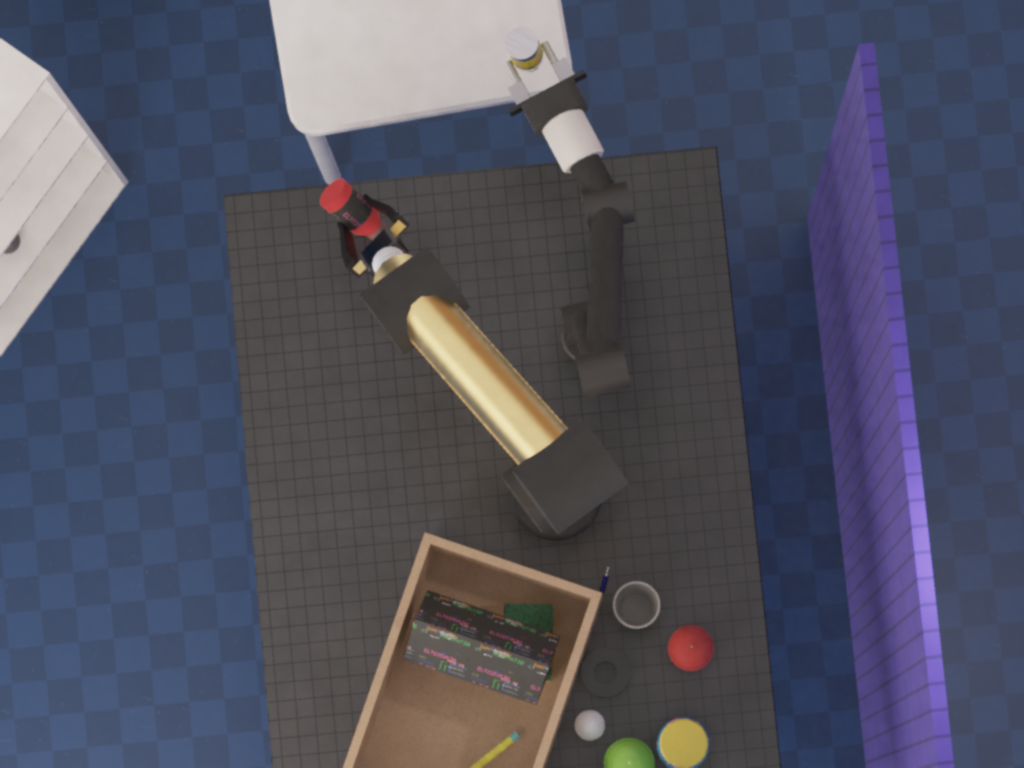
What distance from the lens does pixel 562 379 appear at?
5.208 metres

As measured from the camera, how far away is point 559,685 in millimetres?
5149

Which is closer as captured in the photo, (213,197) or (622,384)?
(622,384)

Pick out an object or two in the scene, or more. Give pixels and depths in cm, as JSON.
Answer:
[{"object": "cup", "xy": [636, 604], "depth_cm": 516.0}, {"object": "bottle", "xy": [351, 209], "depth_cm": 504.9}]

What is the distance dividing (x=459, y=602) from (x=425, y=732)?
20.5 cm

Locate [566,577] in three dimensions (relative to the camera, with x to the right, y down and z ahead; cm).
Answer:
(7.7, 27.4, 517.1)

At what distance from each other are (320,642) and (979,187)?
149.3 centimetres

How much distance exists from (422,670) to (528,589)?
0.189 metres

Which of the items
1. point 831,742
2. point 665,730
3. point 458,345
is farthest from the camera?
point 831,742

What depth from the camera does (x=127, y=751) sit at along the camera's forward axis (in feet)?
19.400

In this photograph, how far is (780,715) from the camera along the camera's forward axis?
5890 mm

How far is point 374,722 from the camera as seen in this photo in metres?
5.143

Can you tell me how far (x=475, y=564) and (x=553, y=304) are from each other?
39.0cm

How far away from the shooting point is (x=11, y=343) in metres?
6.005

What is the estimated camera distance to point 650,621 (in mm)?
5076

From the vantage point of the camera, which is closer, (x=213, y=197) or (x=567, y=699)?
(x=567, y=699)

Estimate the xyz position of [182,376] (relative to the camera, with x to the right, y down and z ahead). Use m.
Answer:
(-0.541, -0.012, 5.989)

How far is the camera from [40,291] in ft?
19.700
